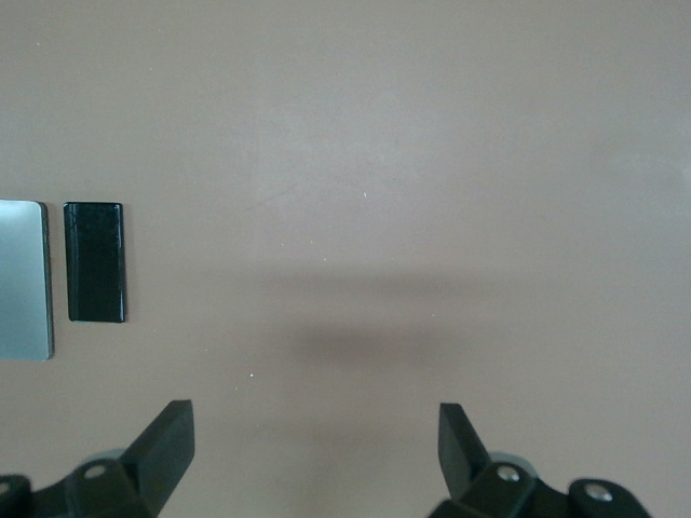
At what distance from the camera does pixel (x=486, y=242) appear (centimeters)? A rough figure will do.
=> 54 centimeters.
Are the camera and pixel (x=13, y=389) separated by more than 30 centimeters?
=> Yes.
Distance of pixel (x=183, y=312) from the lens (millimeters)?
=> 552 millimeters.
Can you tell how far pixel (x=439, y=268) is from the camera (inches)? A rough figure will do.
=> 21 inches.
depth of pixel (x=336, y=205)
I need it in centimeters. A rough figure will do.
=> 53 centimeters.
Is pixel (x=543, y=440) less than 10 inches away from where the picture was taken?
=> No.
